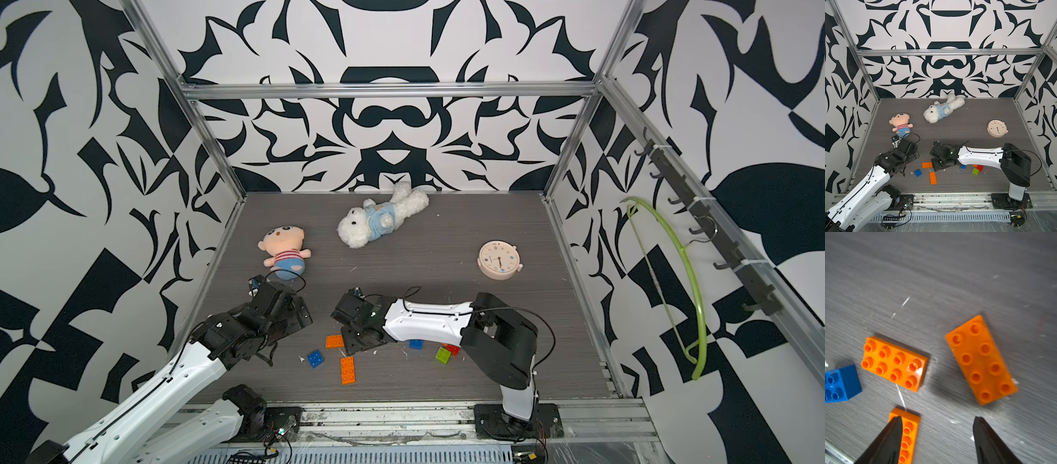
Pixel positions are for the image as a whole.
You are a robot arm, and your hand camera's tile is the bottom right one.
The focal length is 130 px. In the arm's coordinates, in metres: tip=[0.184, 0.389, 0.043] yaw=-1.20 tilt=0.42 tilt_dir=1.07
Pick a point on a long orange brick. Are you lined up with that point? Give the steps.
Long orange brick: pixel (907, 433)
Going straight down, the gripper lands at: (951, 401)
Offset right in the picture ≈ -0.041 m
Offset up in the picture ≈ -0.031 m
Picture right, in the arm's axes = (cos(yaw), sin(yaw)) = (cos(-1.20), sin(-1.20)) = (0.362, -0.932)
Picture up, in the arm's axes = (-sin(yaw), cos(yaw)) = (0.932, 0.362)
Move = offset right · picture right + offset up · picture up = -0.041 · (0.362, -0.932) + (-0.031) · (0.932, 0.362) = (-0.044, 0.027) m
Goal = tip + move = (0.184, 0.389) + (-0.044, 0.027) = (0.140, 0.416) m
Distance to move = √((-0.044)² + 0.027²) = 0.052 m
Lined up (within 0.02 m)? 0.052 ≥ 0.02, so no
